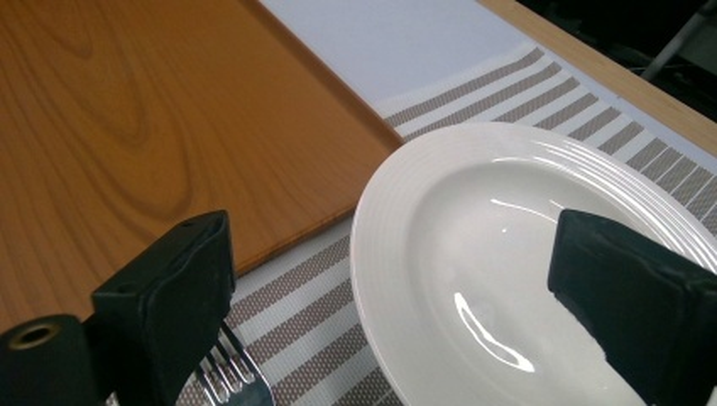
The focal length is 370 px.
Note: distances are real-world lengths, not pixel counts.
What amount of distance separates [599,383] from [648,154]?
0.701 feet

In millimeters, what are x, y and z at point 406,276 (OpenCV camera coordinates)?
(24, 37, 183)

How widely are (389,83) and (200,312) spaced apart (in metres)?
0.277

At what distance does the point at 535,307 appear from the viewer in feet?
0.672

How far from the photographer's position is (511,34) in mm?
394

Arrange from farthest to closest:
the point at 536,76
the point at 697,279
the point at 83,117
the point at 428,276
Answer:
the point at 536,76 → the point at 83,117 → the point at 428,276 → the point at 697,279

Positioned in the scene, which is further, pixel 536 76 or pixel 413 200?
pixel 536 76

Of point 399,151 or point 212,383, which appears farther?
point 399,151

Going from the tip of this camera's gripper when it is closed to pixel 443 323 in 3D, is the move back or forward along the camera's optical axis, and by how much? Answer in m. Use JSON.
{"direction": "forward", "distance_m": 0.074}

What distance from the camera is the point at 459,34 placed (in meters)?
0.380

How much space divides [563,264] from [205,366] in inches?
6.19

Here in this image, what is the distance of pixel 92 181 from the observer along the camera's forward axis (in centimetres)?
21.7

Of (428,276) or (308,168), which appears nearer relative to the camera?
(428,276)

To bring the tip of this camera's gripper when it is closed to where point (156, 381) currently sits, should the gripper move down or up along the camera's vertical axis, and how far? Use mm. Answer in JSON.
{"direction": "down", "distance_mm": 24}

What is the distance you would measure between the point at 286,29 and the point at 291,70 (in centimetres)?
4.3

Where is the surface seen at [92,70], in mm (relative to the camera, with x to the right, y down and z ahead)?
(-199, -99, 273)

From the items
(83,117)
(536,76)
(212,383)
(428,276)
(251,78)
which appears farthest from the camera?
(536,76)

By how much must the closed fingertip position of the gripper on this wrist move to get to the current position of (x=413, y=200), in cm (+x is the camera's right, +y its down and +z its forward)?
(2.3, -0.8, 9.7)

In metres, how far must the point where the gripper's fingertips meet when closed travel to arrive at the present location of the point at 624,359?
0.064

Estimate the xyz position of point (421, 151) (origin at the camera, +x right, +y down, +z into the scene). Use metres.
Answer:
(0.039, -0.031, 0.225)

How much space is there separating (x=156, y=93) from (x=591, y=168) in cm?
30.6

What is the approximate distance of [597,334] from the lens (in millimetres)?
80

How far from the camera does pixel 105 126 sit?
0.800 ft

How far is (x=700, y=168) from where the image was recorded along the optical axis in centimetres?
30.2

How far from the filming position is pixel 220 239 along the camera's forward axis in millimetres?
84

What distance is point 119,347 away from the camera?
0.197 feet
